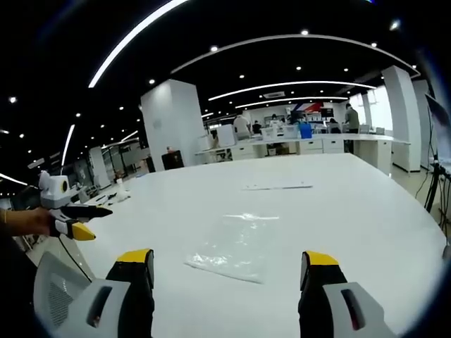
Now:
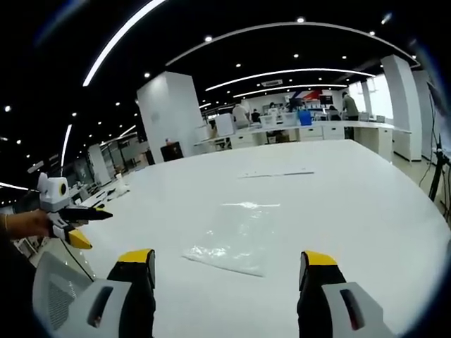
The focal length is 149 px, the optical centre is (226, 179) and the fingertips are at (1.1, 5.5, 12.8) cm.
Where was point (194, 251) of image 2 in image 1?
[196, 259]
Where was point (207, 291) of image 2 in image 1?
[208, 297]
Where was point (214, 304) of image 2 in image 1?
[215, 309]
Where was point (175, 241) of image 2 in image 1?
[176, 248]
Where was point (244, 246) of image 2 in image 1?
[244, 254]
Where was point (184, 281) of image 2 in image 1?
[185, 287]
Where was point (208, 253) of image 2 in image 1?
[210, 261]
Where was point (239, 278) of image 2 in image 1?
[239, 285]
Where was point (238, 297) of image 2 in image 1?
[238, 302]
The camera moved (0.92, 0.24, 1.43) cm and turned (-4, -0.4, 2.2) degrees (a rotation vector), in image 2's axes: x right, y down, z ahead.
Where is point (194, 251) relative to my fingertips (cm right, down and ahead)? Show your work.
In image 1: (196, 259)
Lens distortion: too large to triangulate
Estimated depth ≈ 28.2 cm
Right of the camera ≈ -6.6 cm
Down from the camera ≈ 15.1 cm
From the fingertips = (right, down, depth) - fingertips = (-6.6, 15.1, 28.2) - (1.1, 5.5, 12.8) = (-7.7, 9.6, 15.4) cm
Would the fingertips close on that exact spot? no
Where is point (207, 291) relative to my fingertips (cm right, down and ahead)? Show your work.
In image 1: (208, 297)
Lens distortion: too large to triangulate
Estimated depth ≈ 18.7 cm
Right of the camera ≈ -3.0 cm
Down from the camera ≈ 18.1 cm
From the fingertips = (right, down, depth) - fingertips = (-3.0, 18.1, 18.7) - (1.1, 5.5, 12.8) = (-4.1, 12.6, 5.9) cm
Would the fingertips close on that exact spot? no
